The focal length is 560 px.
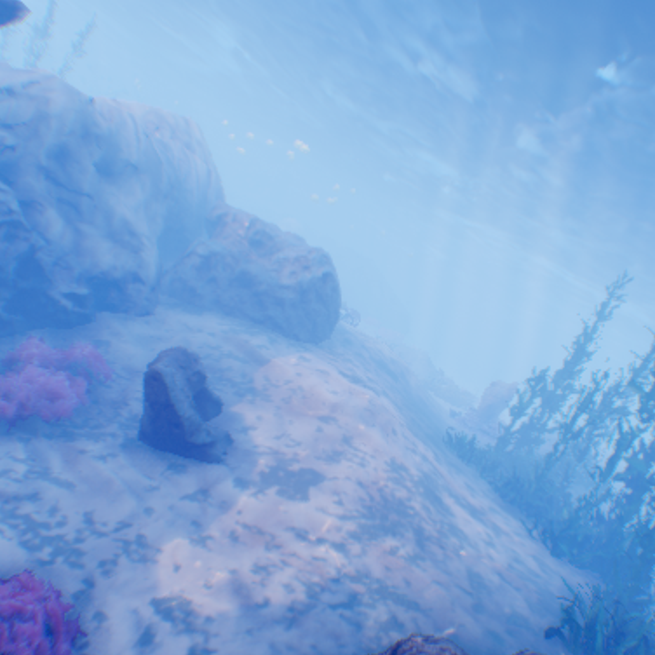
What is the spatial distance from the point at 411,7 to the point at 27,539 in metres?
20.4

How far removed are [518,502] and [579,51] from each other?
538 inches

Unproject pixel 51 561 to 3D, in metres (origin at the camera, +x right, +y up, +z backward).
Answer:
(-3.50, -3.04, -7.31)

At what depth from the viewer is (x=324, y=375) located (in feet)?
45.5

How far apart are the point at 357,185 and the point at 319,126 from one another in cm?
1510

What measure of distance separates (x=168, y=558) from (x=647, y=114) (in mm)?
19225

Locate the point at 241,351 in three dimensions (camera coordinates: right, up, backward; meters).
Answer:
(-2.05, -0.65, -14.13)

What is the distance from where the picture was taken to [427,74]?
81.3ft

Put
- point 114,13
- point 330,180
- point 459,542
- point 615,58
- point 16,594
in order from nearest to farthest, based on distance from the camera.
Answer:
1. point 16,594
2. point 459,542
3. point 615,58
4. point 114,13
5. point 330,180

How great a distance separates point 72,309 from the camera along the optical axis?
1314 centimetres

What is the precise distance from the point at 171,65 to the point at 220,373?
49.1 meters

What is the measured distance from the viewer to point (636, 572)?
9609 mm

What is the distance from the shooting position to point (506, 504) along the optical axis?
563 inches

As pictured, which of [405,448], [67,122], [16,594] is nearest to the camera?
[16,594]

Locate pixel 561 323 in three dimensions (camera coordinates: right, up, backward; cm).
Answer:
(3118, 37, -7103)

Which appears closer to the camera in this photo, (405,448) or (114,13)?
(405,448)

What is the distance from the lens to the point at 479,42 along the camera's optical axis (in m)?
20.0

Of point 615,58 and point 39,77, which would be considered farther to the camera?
point 615,58

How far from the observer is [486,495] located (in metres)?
14.1

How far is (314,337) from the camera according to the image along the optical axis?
18.2 metres

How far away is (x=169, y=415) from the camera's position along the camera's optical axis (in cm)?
966

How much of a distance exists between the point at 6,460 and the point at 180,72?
174ft
